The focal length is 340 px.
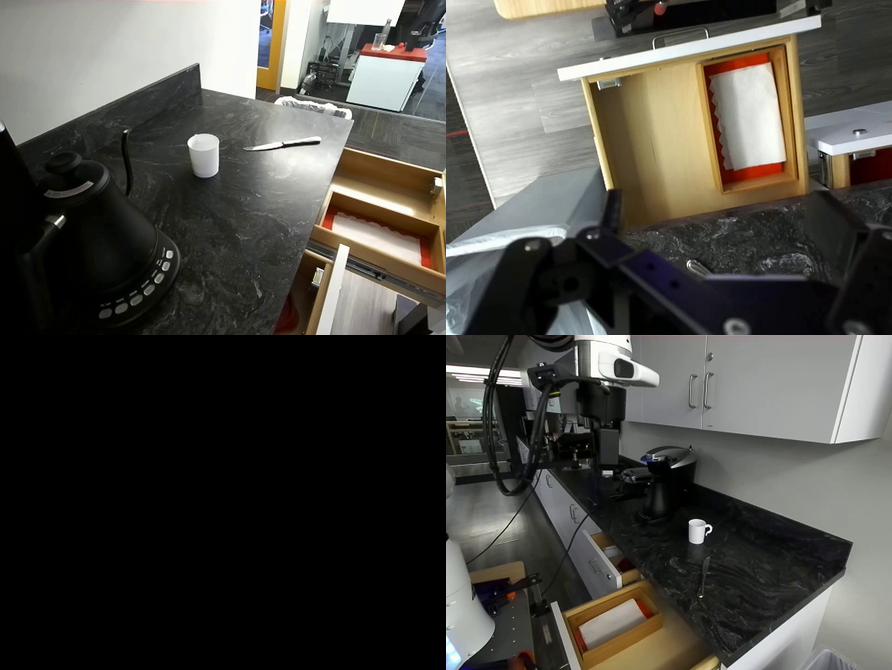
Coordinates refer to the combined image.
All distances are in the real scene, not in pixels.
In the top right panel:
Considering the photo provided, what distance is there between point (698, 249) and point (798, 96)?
1.071 feet

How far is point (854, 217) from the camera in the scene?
134 mm

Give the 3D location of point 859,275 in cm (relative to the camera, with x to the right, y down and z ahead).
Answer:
(5.0, 2.8, 9.2)

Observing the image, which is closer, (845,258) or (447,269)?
(845,258)

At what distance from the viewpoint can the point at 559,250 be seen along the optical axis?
0.367 ft

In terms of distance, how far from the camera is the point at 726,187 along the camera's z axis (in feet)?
2.270

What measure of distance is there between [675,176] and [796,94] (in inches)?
11.01

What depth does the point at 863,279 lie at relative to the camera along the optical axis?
9.0 centimetres

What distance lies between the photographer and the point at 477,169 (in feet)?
4.695

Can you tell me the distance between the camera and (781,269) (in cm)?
62.3

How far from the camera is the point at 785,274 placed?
62.6 centimetres

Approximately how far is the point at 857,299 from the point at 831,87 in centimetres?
152.0

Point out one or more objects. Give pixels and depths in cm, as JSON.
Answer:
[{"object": "lined bin", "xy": [493, 246], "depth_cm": 75.3}]

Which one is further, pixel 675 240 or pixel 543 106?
pixel 543 106

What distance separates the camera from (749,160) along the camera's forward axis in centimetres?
70.9

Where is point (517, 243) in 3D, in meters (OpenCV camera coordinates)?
(-0.047, 0.024, 0.104)

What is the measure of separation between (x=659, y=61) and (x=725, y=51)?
0.114 metres

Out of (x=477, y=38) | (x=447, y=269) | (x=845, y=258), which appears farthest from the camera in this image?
(x=477, y=38)
